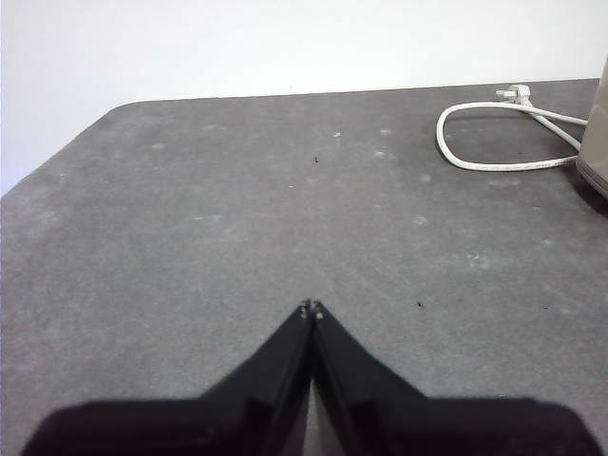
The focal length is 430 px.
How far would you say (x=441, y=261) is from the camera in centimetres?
34.1

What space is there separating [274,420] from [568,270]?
32.0 centimetres

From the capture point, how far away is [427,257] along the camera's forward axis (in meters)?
0.346

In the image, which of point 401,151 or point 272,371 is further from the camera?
point 401,151

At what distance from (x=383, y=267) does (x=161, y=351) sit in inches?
6.77

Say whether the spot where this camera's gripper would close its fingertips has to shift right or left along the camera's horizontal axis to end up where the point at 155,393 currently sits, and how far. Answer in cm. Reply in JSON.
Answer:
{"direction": "left", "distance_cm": 9.1}

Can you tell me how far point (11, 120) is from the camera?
2.511 ft

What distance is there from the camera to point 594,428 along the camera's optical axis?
0.725ft

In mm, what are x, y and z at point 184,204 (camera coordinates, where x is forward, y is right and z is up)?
(441, -129, 24)

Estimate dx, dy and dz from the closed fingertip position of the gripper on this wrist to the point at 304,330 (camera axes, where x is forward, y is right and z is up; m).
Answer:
(-0.024, -0.002, 0.001)

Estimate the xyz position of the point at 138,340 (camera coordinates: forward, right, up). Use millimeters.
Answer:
(288, -115, -75)

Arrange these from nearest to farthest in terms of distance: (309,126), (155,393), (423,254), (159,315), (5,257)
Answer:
(155,393)
(159,315)
(423,254)
(5,257)
(309,126)

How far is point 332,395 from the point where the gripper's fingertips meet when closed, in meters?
0.045

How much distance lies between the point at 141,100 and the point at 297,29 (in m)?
0.301

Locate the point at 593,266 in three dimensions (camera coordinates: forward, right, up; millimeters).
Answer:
(326, 212, -29)

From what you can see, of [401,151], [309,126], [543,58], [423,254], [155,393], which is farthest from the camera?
[543,58]

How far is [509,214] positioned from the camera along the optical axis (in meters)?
0.392

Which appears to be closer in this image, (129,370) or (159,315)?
(129,370)

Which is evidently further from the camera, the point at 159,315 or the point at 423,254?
the point at 423,254

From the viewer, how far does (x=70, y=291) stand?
13.18 inches

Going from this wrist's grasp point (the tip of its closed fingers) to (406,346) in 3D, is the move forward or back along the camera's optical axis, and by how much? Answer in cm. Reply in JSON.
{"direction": "forward", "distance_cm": 14.0}

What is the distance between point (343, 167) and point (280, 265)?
189mm

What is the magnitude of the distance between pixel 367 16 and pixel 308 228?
1.524 feet

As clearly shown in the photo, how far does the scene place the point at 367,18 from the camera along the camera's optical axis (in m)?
0.695

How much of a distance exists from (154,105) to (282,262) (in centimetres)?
51.4

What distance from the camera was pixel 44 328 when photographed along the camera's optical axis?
30.3 cm

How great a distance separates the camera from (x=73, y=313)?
0.313 m
